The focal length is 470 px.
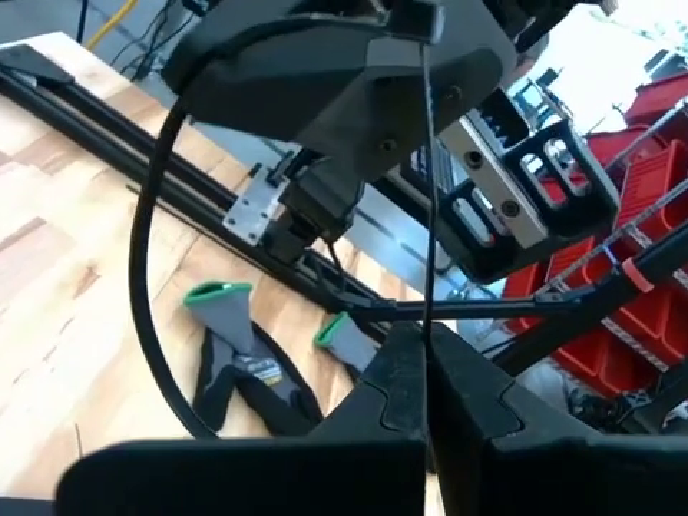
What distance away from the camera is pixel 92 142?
0.57 metres

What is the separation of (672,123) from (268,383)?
229.0cm

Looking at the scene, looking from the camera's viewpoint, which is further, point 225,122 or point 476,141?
point 476,141

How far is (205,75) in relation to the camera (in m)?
0.08

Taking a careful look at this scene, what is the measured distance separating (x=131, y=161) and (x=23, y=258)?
0.19 meters

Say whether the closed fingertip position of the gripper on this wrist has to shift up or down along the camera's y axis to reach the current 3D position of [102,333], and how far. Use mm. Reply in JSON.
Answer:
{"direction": "down", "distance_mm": 48}

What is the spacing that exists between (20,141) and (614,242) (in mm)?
1962

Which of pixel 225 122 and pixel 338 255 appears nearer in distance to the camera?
pixel 225 122

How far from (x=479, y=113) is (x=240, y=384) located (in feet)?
1.29

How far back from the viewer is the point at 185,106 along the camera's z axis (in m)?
0.08

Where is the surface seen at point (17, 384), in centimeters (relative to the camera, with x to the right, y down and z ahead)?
(-24.7, 9.7, 37.0)

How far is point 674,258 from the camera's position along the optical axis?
0.53m

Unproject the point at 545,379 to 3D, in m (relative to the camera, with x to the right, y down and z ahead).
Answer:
(1.349, 0.812, 2.989)

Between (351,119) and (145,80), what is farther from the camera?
(145,80)

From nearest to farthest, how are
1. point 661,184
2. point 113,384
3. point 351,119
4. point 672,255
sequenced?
point 351,119, point 113,384, point 672,255, point 661,184

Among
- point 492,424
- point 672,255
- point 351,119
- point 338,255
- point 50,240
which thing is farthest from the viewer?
point 338,255

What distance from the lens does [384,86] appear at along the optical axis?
12.7 centimetres

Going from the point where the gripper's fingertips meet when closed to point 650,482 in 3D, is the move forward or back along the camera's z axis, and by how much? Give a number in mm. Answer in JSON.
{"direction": "back", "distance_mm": 74}

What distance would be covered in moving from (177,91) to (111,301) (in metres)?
0.43

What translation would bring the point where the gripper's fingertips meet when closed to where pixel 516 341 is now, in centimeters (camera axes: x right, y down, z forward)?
(23.3, 10.2, 54.8)

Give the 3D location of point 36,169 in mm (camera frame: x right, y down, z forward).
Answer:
(-321, -92, 510)

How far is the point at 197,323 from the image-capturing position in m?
0.51

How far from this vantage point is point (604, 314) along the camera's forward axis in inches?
22.90

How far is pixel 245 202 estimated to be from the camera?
2.165 ft

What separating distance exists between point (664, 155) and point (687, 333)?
0.82 metres

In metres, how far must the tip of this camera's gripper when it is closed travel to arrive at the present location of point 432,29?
0.08

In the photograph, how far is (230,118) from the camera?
0.09m
